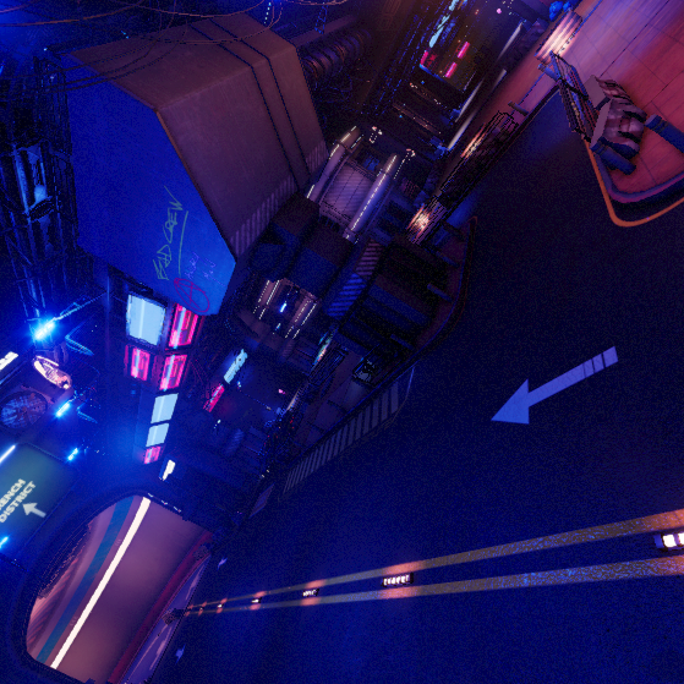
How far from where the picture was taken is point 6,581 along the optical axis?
89.1ft

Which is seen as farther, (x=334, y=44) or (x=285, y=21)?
(x=285, y=21)

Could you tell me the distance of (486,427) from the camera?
888cm

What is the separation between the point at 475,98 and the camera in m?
41.5

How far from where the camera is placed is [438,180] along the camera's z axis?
33.6 m

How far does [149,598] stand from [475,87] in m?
75.2

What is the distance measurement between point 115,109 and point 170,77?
214 cm

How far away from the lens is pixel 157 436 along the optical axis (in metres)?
29.6

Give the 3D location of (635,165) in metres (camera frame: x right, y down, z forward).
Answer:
(6.41, -3.88, 8.63)

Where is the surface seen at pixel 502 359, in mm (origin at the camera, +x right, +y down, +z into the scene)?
(3916, 393, 9777)

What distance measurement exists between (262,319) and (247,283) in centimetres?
826

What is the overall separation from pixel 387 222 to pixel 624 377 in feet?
101

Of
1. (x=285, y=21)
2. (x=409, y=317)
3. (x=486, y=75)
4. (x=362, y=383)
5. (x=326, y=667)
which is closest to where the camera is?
(x=326, y=667)

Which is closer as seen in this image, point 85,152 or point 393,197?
point 85,152

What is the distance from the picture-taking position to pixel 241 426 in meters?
41.3

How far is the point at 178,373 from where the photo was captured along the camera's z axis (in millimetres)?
22228

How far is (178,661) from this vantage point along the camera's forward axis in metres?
25.3

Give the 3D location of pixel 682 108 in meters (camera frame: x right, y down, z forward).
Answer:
(7.11, -4.91, 8.23)

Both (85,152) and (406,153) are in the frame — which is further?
(406,153)

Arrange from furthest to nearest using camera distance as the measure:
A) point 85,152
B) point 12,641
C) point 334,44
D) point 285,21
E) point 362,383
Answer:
point 285,21
point 12,641
point 334,44
point 362,383
point 85,152

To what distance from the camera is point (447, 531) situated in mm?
8222

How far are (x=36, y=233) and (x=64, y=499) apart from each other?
20.4 metres

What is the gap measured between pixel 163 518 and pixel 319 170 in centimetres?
4011
